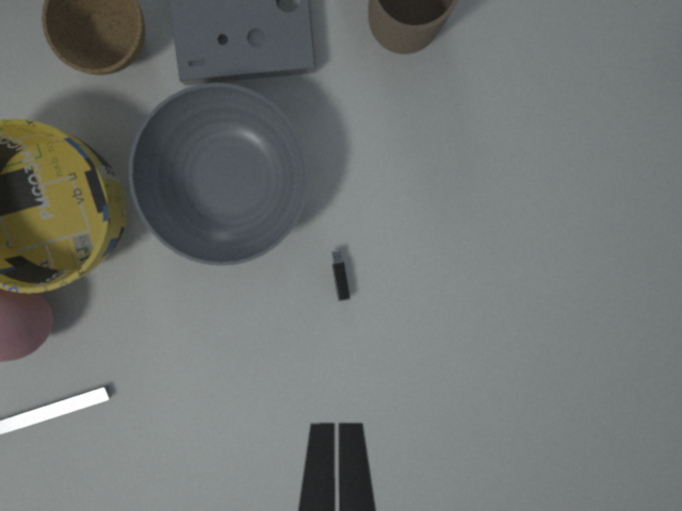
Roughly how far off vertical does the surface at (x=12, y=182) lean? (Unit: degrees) 90 degrees
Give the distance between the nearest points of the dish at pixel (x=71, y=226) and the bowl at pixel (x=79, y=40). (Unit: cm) 5.0 cm
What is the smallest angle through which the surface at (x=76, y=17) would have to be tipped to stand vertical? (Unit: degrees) 30 degrees
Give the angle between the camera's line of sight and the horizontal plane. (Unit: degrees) 83 degrees
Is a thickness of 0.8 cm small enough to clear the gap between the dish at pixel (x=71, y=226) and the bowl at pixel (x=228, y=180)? yes
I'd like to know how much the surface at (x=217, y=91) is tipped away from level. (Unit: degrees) 68 degrees
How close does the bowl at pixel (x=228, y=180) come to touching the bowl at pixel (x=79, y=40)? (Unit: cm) 4.4 cm
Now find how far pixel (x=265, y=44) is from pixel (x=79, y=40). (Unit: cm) 16.3 cm
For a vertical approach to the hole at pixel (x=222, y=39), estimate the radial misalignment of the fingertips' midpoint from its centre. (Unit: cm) 22.9 cm
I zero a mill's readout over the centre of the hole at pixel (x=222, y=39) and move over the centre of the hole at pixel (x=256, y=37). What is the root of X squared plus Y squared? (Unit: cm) 2.9 cm
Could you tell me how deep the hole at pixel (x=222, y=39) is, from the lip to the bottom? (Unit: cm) 0.9 cm
